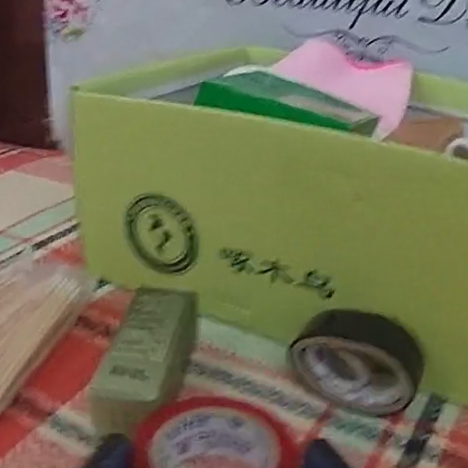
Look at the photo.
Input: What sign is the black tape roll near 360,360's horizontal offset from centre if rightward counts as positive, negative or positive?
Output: positive
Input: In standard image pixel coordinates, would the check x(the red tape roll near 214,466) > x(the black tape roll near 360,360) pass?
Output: no
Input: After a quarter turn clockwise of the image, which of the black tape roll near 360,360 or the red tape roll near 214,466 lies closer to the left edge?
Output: the red tape roll
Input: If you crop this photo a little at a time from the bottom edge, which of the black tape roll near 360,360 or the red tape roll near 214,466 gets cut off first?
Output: the red tape roll
